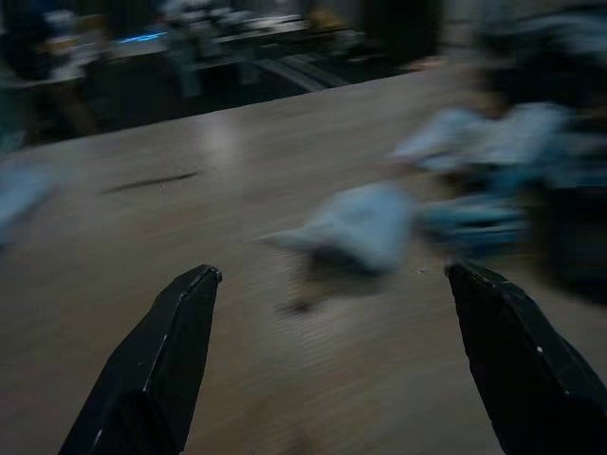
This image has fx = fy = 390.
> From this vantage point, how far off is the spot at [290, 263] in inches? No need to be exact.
Approx. 11 inches
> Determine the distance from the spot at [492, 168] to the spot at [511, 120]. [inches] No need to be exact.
Approx. 3 inches
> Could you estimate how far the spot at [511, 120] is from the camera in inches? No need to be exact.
Approx. 14 inches
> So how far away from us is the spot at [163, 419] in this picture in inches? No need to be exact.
Approx. 3 inches
